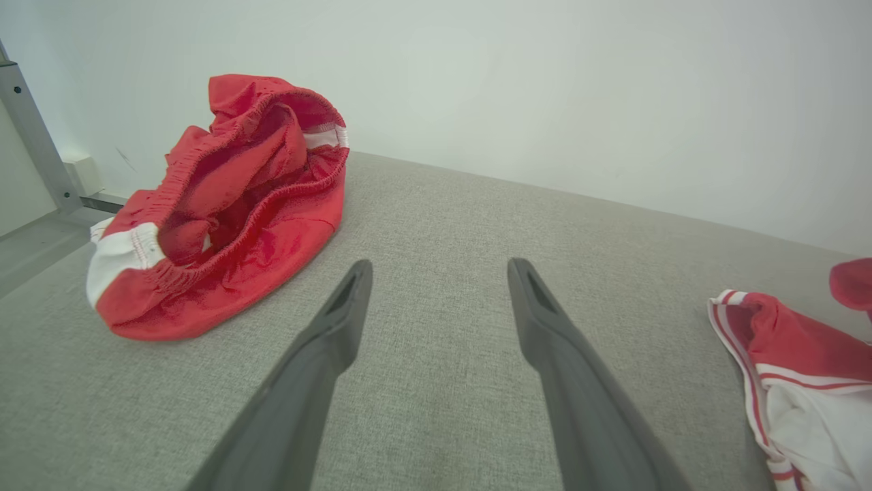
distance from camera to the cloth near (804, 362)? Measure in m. 0.188 m.
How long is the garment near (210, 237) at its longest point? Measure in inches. Roughly 8.0 in at its longest.
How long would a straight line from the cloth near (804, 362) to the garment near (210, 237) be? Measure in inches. ~15.3 in
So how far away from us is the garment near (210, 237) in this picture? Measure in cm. 22.3 cm, roughly.
